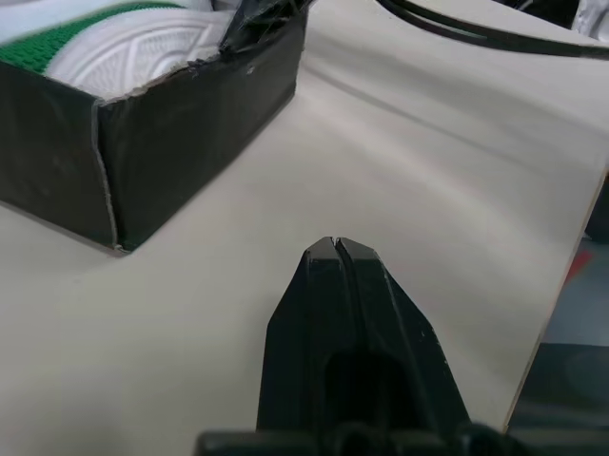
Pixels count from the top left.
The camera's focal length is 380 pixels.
What's the camera's distance to the point at (62,99)? Answer in millimeters. No need to be exact. Spell it out. Answer: one hundred twelve millimetres
Is the point at (381,277) set back farther from the camera than the point at (89,176)? Answer: no
I'm trying to tell which is farther from the camera, the point at (359,260) or the point at (480,235). Answer: the point at (480,235)
Depth to the point at (391,149), please. Answer in millimeters. No need to be exact. Spell it out. Answer: two hundred forty-three millimetres
Quick check: how far is the point at (381,277) from the point at (62,99)? Answer in millimeters. No need to be exact. Spell it out. Answer: one hundred eight millimetres
Along the viewing direction, how far away is the point at (370,180)? Answer in millimeters. No need to be exact. Spell it out. Answer: two hundred seventeen millimetres
